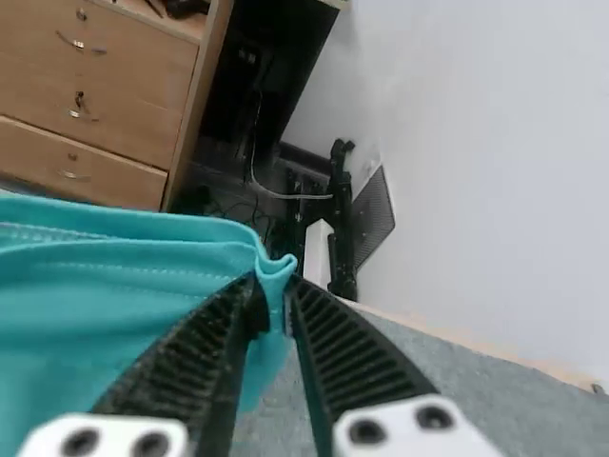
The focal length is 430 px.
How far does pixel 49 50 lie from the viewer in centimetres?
100.8

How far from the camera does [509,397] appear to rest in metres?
0.437

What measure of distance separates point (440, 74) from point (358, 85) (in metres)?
0.472

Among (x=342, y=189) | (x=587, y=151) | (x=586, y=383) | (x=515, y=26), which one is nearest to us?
(x=586, y=383)

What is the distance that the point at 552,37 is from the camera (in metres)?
0.756

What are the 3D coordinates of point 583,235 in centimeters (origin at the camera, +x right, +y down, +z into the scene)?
(39.5, 1.7, 60.3)

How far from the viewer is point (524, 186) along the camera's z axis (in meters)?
0.734

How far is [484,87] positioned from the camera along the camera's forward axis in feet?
3.004

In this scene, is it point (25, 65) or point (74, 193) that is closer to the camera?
point (25, 65)

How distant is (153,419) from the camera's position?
0.254 feet

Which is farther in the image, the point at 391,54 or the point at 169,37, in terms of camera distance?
the point at 391,54

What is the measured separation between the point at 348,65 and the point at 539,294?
3.619 feet

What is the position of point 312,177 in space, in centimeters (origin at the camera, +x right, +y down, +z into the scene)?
(5.3, -18.3, 171.9)

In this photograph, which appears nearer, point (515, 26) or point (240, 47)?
point (515, 26)

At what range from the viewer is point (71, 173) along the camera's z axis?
122.7cm

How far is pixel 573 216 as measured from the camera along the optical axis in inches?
24.67

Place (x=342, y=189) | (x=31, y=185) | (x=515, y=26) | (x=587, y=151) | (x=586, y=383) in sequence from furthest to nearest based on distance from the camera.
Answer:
(x=342, y=189) > (x=31, y=185) > (x=515, y=26) > (x=587, y=151) > (x=586, y=383)

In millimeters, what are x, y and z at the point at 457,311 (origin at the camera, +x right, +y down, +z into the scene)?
(297, 166, 814)

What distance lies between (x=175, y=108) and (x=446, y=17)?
0.756m

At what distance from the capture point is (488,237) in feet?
2.584

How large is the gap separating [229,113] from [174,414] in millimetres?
1629

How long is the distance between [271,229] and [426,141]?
644 millimetres

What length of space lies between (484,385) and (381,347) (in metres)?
0.401
